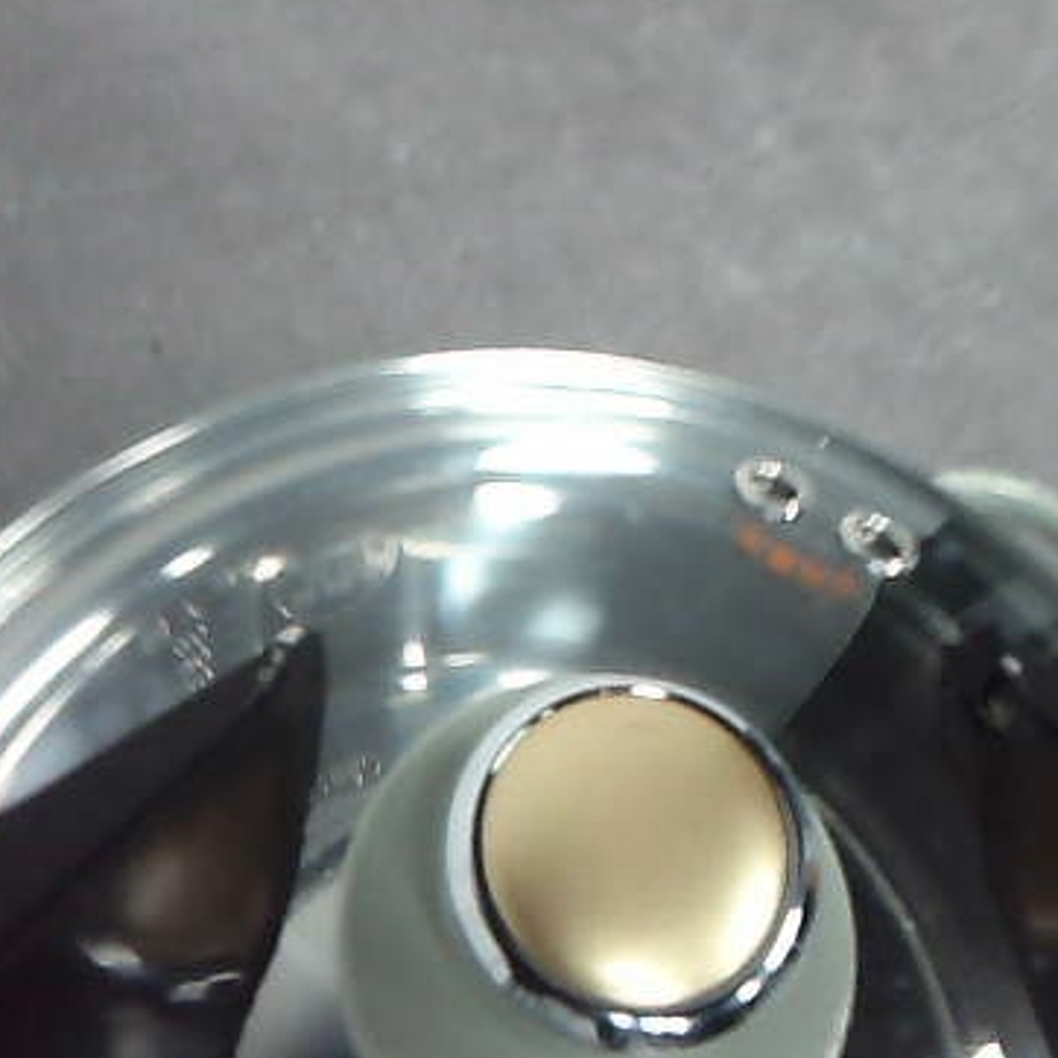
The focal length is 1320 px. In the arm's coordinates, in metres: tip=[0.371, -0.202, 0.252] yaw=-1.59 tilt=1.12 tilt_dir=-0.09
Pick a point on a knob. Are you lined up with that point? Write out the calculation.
Knob: pixel (632, 851)
Where the gripper would land if it went straight down: (585, 843)
Offset right in the image: about 0.006 m
Offset up in the image: about 0.000 m
Image right, in the arm's axes = (cos(yaw), sin(yaw)) = (cos(-1.59), sin(-1.59)) = (-0.019, -1.000)
Image up, in the arm's axes = (-sin(yaw), cos(yaw)) = (1.000, -0.019)
Move = offset right * image right + offset up * image up = 0.006 * (-0.019, -1.000) + 0.000 * (1.000, -0.019) = (0.000, -0.006) m
Goal = tip + move = (0.371, -0.202) + (0.000, -0.006) = (0.371, -0.208) m
Distance to move = sqrt(0.000^2 + (-0.006)^2) = 0.006 m
Lined up (within 0.02 m)? 0.006 < 0.02, so yes
